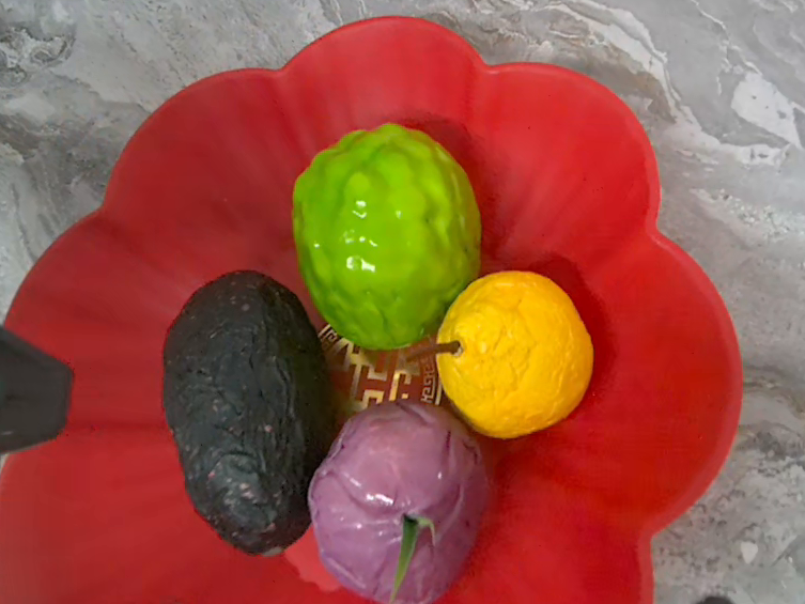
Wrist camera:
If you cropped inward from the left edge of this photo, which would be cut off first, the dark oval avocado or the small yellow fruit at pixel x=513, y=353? The dark oval avocado
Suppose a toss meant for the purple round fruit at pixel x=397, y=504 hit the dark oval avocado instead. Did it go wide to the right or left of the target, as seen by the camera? Left
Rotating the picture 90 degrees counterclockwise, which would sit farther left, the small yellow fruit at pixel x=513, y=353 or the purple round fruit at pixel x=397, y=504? The small yellow fruit
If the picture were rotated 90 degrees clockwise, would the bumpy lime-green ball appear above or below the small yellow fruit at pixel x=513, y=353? Above
